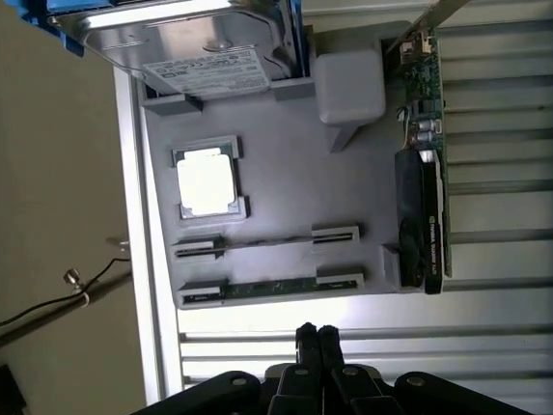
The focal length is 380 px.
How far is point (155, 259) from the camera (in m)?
0.33
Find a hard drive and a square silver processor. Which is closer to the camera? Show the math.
Hard drive: pixel (199, 48), depth ≈ 19.1 cm
Square silver processor: pixel (204, 163), depth ≈ 29.1 cm
Depths: 19.1 < 29.1
Closer: hard drive
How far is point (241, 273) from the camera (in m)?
0.31
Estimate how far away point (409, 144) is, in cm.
24.7
